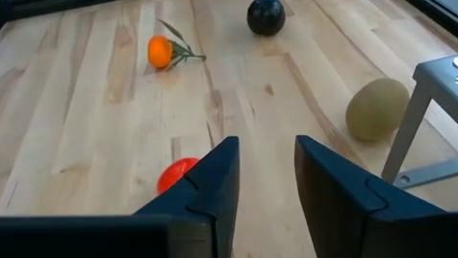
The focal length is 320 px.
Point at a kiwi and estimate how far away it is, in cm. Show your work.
Position in the image: (378, 104)
Edges: (366, 140), (386, 78)
Span in pixels = sqrt((386 - 366)**2 + (140 - 78)**2) = 65 px
Real span ~ 6.5 cm
Distance = focal length * real span / span in pixels = 320 * 6.5 / 65 = 32.0 cm
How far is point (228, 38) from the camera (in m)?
0.489
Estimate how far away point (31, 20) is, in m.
0.617
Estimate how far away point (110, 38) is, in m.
0.531
